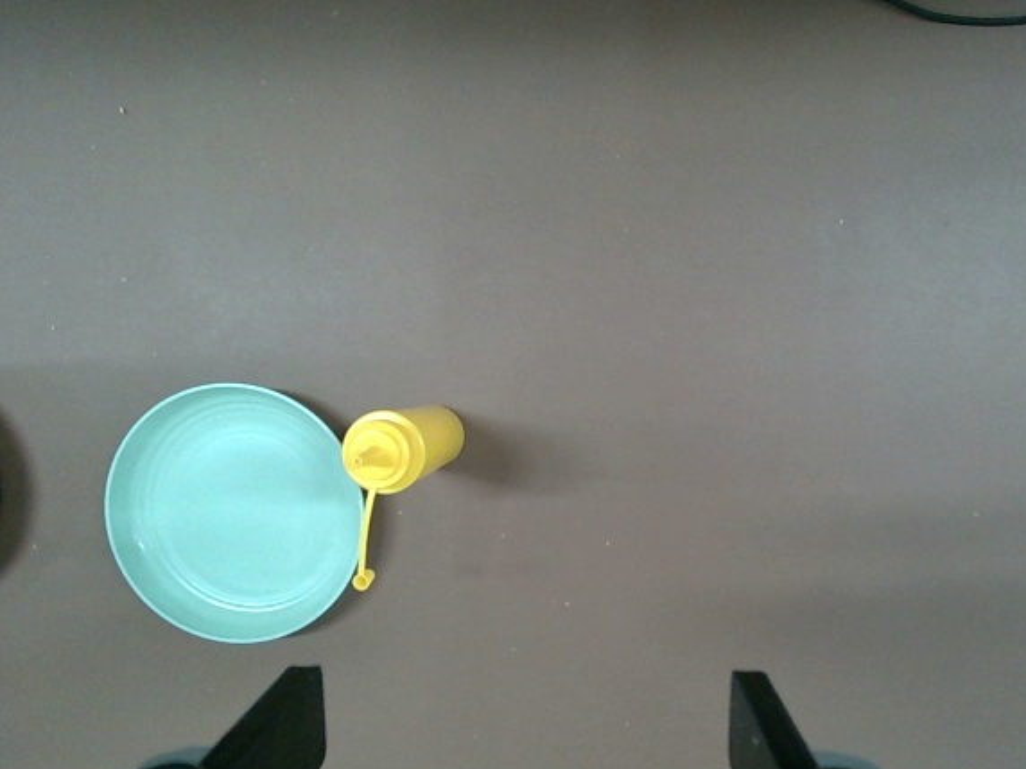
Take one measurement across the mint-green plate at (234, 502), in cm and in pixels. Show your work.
Real size ~ 19.8 cm
Opposite edges: (234, 384), (234, 642)
Size in pixels = 642 - 384 = 258 px
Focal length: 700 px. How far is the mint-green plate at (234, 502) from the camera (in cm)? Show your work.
Depth = focal length * real size / size in pixels = 700 * 19.8 / 258 = 53.7 cm
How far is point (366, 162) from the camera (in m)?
0.516
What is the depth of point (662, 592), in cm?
53.8
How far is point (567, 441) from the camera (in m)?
0.530
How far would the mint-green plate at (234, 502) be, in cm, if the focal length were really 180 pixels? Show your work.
Depth = focal length * real size / size in pixels = 180 * 19.8 / 258 = 13.8 cm
